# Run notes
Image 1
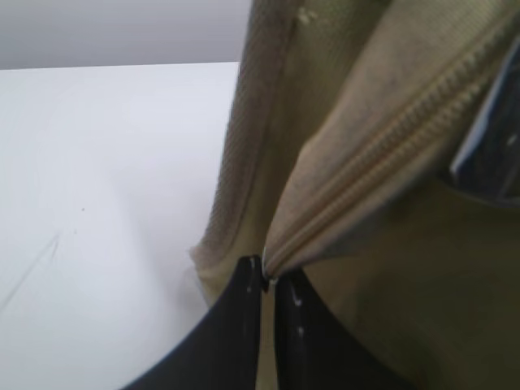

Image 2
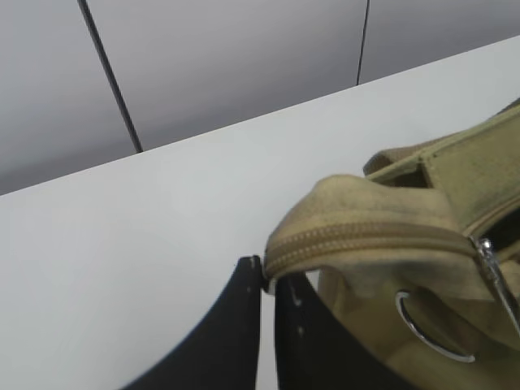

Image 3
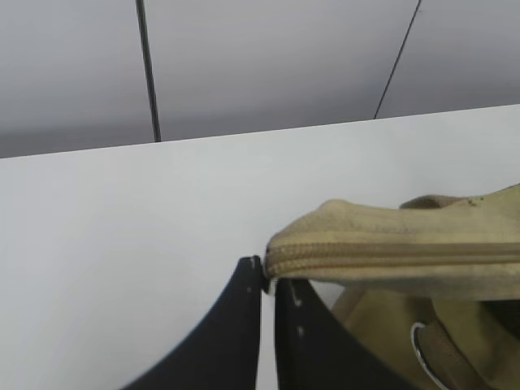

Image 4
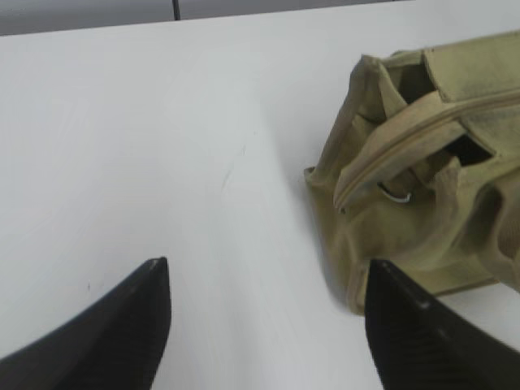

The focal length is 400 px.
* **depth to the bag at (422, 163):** 23.5 centimeters
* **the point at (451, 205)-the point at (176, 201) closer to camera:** the point at (451, 205)
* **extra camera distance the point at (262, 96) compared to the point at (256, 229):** 7.2 centimeters
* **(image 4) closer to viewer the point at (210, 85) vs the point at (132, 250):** the point at (132, 250)
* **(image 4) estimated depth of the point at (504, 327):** 34.8 centimeters
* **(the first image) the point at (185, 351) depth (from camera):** 7.2 centimeters
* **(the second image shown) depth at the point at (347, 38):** 57.5 centimeters
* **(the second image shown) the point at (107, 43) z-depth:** 44.8 centimeters
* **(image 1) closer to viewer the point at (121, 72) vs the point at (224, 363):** the point at (224, 363)
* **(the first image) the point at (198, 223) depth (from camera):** 21.7 centimeters
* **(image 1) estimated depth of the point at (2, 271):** 17.6 centimeters
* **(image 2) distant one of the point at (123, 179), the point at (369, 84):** the point at (369, 84)
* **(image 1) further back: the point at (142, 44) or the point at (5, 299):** the point at (142, 44)
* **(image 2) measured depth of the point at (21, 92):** 44.3 centimeters
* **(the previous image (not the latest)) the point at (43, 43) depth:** 44.0 centimeters
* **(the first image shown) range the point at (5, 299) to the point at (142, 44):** 35.6 centimeters
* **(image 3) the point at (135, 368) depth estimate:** 30.2 centimeters
